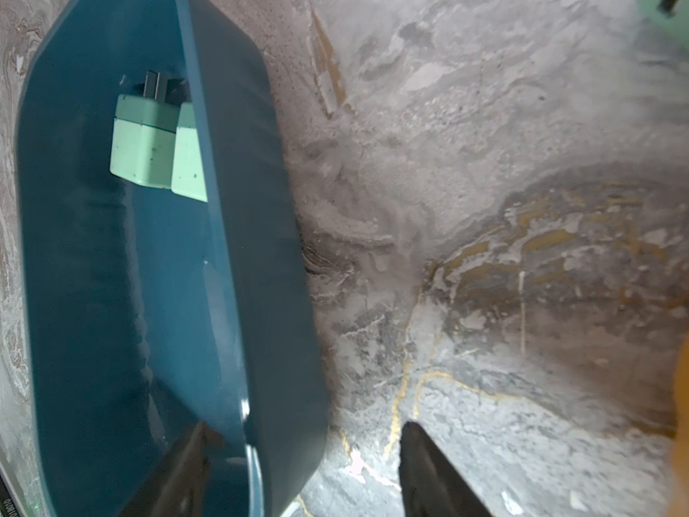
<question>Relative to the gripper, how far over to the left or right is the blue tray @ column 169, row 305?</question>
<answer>Should be 9 centimetres left.</answer>
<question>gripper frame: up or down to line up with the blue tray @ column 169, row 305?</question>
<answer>It's down.</answer>
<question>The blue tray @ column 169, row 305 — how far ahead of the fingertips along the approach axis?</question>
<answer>That'd be 12 centimetres.</answer>
